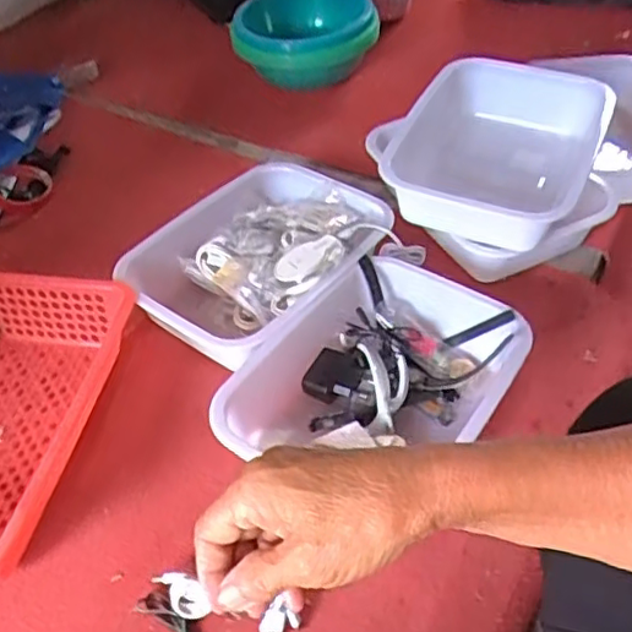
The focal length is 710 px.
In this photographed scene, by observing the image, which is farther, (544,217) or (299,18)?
(299,18)

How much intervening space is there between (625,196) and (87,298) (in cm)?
67.8

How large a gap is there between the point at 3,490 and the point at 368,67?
76.9cm

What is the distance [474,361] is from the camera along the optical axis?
2.465 ft

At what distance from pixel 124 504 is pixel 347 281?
316 mm

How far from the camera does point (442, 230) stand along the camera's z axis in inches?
31.16

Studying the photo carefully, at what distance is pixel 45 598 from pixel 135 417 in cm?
19.0

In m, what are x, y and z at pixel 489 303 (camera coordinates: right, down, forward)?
(0.178, -0.013, 0.730)

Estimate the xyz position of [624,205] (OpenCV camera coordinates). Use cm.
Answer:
(40.8, -14.7, 93.9)

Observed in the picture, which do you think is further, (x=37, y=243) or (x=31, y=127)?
(x=31, y=127)

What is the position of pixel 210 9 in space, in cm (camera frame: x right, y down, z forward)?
(-20.6, -59.7, 136.9)

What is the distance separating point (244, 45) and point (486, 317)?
0.644 m

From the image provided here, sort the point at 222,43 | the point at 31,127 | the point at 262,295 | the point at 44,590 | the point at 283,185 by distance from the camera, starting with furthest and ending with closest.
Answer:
the point at 222,43 → the point at 31,127 → the point at 283,185 → the point at 262,295 → the point at 44,590

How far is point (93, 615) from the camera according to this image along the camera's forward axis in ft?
1.928

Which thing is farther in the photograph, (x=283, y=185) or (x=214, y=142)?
(x=214, y=142)

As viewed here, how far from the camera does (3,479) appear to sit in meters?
0.677

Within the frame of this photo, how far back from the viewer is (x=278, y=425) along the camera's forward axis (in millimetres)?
709

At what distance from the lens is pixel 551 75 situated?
90.7 cm

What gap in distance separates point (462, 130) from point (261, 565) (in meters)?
0.780

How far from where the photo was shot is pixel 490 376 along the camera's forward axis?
0.730 metres

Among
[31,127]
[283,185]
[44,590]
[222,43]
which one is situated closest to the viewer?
[44,590]

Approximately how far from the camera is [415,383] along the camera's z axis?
72.7 cm

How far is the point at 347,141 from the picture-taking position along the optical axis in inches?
50.87
